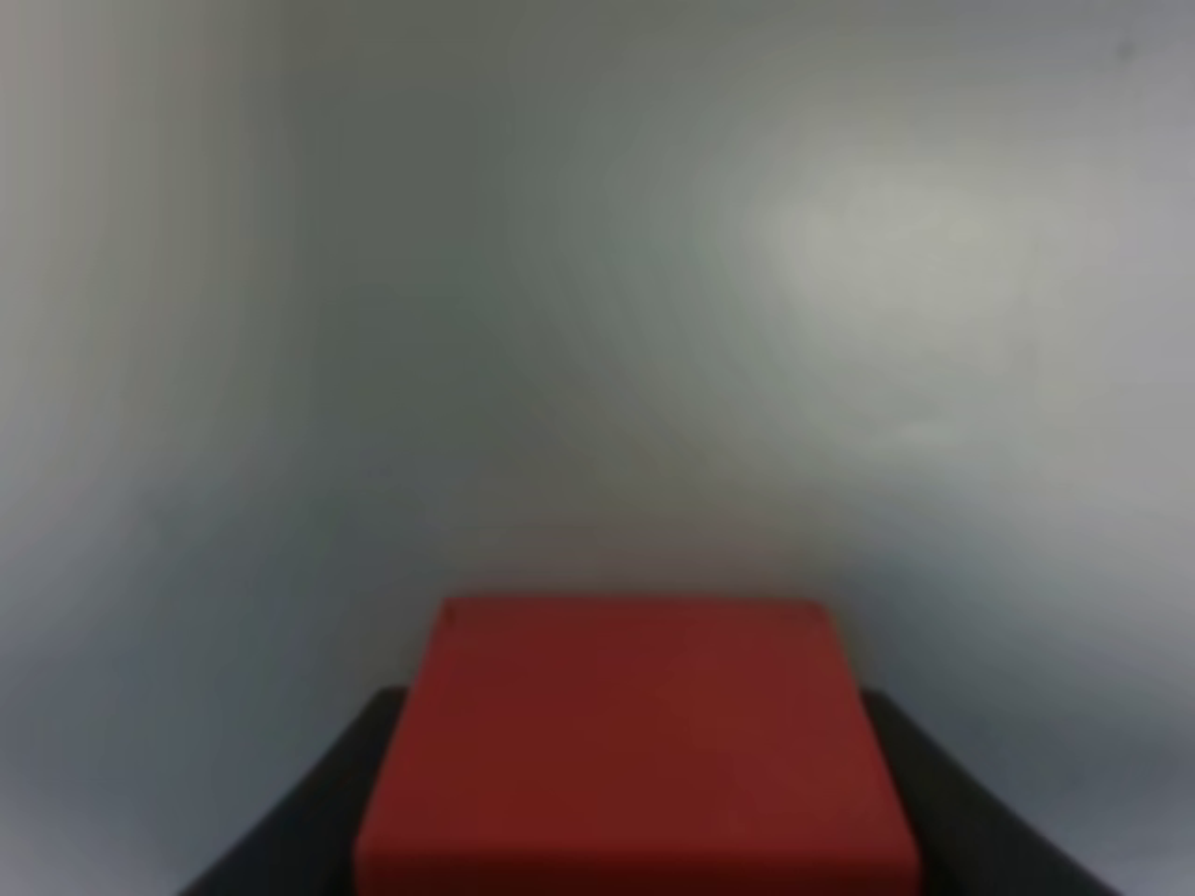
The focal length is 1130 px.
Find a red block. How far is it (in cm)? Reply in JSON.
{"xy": [590, 745], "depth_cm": 9.7}
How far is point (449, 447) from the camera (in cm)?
12.0
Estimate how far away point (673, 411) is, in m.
0.117
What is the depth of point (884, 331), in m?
0.113
